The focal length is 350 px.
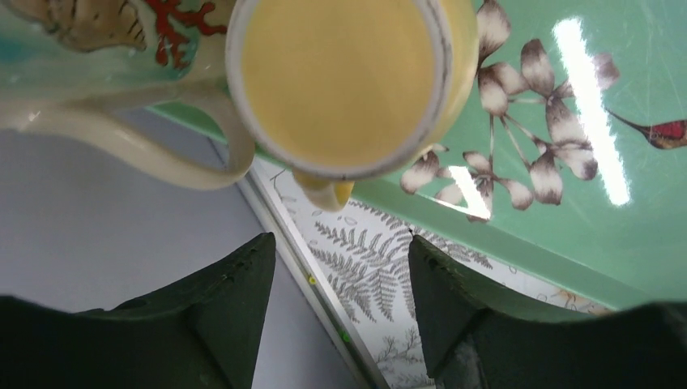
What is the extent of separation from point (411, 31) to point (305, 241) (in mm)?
180

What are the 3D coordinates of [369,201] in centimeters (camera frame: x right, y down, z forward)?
(1.3, 0.2, 19.6)

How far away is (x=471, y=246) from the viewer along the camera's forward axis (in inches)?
7.64

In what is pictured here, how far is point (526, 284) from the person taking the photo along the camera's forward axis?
21.8cm

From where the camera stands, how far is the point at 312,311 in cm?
32.8

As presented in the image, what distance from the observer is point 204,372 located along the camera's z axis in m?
0.076

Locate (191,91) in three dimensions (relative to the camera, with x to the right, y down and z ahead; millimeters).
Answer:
(-75, -52, 170)

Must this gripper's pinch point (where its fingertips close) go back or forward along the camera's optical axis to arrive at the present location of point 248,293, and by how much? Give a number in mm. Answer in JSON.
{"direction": "back", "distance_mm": 41}

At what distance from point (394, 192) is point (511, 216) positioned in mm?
67

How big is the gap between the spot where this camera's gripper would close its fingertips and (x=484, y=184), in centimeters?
9.4

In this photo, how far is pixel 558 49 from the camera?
158 millimetres

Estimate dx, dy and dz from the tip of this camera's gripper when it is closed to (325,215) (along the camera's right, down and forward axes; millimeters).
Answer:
(-11, -7, 77)

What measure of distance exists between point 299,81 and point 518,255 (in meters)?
0.167

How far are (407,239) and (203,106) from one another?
142 millimetres

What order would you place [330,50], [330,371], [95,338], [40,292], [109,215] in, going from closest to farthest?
[95,338], [330,50], [40,292], [109,215], [330,371]

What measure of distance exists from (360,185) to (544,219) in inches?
4.12

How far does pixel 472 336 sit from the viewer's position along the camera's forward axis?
73 mm

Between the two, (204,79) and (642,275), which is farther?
(642,275)

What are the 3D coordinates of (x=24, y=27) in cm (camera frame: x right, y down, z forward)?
(-8.3, -4.4, 9.0)

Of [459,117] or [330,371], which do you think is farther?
[330,371]

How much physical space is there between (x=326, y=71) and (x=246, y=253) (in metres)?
0.066

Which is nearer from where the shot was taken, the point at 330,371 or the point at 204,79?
the point at 204,79

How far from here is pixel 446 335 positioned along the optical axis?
9.3cm

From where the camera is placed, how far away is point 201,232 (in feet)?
0.795

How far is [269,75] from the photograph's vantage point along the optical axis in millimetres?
86

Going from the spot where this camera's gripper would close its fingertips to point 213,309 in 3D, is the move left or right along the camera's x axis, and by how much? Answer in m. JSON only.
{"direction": "left", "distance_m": 0.029}

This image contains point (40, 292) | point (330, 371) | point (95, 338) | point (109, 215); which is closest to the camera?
point (95, 338)
